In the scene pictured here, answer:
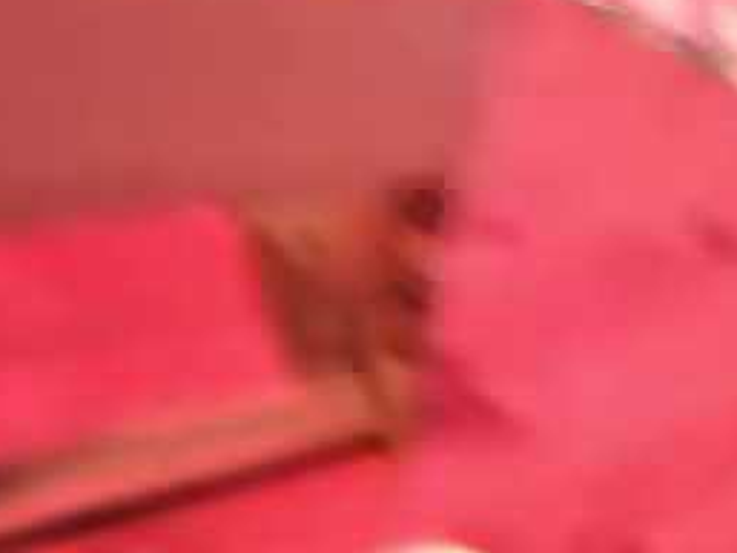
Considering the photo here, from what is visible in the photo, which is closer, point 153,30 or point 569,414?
point 153,30

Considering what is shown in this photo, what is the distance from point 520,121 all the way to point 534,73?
0.067 meters

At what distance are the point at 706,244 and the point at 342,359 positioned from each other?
20.0 centimetres

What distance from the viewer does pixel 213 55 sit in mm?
312

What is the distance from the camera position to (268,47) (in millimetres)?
317

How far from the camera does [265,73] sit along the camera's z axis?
0.322 m

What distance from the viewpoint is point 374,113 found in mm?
344

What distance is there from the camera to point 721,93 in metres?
0.716

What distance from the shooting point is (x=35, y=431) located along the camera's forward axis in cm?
40.2

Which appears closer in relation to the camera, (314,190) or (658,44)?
(314,190)

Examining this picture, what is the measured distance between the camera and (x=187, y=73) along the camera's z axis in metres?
0.311

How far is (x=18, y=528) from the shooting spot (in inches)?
14.50

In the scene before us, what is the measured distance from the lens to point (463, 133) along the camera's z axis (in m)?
0.363

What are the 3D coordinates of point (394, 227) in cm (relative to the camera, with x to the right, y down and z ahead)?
(0.8, -1.5, 39.9)

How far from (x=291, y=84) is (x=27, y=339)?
162mm

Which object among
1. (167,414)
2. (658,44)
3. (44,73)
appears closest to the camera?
(44,73)

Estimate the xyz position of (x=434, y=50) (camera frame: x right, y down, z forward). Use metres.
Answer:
(0.017, -0.059, 0.341)

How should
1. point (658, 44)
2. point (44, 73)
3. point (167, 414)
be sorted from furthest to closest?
point (658, 44) > point (167, 414) > point (44, 73)

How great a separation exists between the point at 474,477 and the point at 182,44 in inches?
6.83

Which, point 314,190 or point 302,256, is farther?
point 302,256

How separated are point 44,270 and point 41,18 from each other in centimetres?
20.2

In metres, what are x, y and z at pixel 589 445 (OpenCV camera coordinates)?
(0.074, 0.057, 0.431)

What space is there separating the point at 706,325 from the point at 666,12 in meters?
0.371
